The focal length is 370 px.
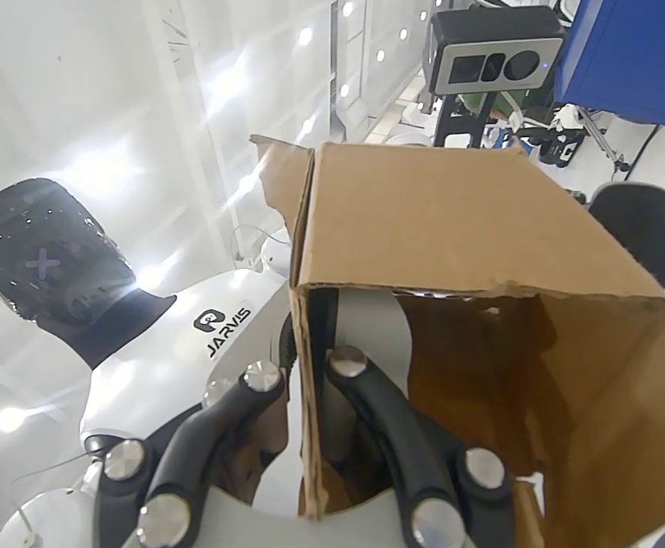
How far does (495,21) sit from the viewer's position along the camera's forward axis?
19.6 centimetres

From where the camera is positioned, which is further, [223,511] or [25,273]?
[25,273]

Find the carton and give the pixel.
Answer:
(446, 230)

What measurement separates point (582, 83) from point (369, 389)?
1.33 metres

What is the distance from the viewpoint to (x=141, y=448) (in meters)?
0.07

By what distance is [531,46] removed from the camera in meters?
0.20

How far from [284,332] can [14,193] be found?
53.0cm

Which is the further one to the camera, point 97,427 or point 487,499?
point 97,427

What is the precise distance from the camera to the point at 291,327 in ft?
0.33

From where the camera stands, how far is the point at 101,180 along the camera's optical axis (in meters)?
3.48

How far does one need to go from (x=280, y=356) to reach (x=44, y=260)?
48.2 centimetres

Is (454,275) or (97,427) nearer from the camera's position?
(454,275)

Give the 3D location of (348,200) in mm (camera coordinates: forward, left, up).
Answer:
(109, -5, 21)

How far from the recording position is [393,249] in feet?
0.30

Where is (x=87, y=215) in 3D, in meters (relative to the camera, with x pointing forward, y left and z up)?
(0.485, 0.344, 0.083)

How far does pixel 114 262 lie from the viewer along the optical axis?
483 mm

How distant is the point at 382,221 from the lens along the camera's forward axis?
10.0 cm

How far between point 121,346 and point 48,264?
141mm
